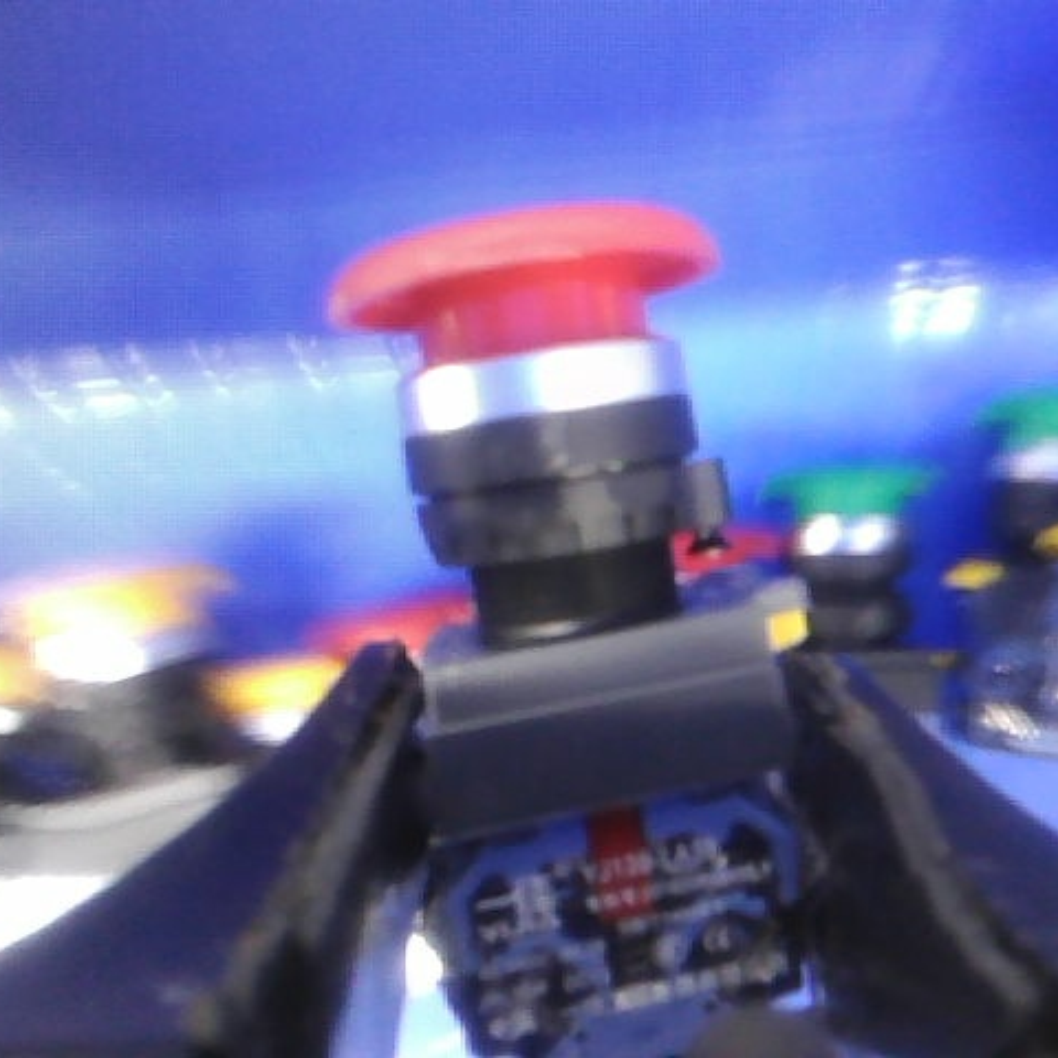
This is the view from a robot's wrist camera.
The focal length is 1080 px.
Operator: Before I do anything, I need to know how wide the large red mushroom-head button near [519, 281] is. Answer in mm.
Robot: roughly 13 millimetres
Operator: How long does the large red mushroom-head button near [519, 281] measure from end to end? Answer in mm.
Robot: 40 millimetres.
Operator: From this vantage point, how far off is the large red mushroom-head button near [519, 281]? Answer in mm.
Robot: Around 104 millimetres.
